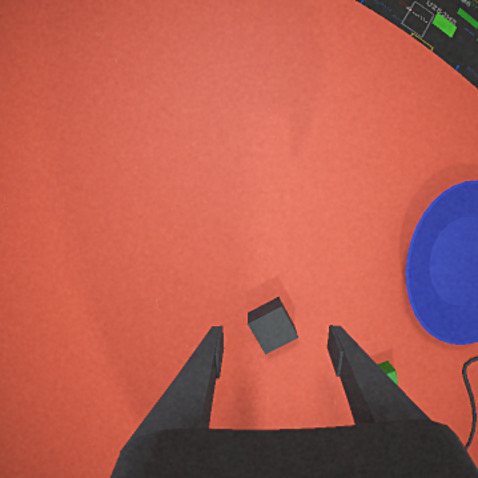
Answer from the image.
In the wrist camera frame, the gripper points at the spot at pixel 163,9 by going up.
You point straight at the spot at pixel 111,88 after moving 0.139 metres left and 0.146 metres up.
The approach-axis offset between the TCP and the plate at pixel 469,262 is 0.135 metres.
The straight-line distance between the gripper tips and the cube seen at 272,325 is 0.114 metres.
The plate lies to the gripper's right.
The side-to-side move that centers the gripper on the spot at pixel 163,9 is 0.095 metres left.
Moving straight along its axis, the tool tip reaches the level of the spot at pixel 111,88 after 0.164 metres.
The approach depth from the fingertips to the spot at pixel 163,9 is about 0.176 metres.
